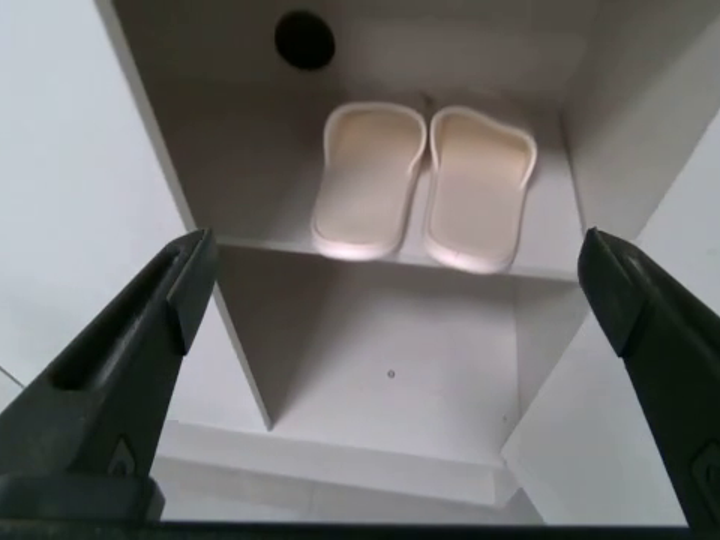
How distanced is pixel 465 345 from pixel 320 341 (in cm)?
16.4

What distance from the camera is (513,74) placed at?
0.445 metres

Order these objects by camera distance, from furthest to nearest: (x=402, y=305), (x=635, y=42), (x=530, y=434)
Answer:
1. (x=402, y=305)
2. (x=530, y=434)
3. (x=635, y=42)

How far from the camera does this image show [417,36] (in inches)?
16.97

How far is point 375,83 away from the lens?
1.561ft

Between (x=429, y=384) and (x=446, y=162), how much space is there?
0.246m

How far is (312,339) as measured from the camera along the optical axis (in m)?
0.562

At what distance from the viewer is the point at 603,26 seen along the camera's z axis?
0.368 m

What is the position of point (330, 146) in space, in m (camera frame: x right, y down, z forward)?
(-0.024, -0.101, 0.398)

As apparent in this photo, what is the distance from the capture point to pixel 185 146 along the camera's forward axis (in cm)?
44.8

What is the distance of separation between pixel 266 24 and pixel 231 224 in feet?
0.639

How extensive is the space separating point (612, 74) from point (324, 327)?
1.246 ft

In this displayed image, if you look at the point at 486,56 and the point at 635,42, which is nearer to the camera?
the point at 635,42

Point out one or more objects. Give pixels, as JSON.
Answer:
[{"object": "shelf", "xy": [266, 210]}]

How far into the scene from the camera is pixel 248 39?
0.459 metres

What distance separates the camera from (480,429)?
1.609 ft

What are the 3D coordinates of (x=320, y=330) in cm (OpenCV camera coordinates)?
(-4.6, 7.0, 56.9)

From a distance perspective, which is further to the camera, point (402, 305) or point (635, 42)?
point (402, 305)
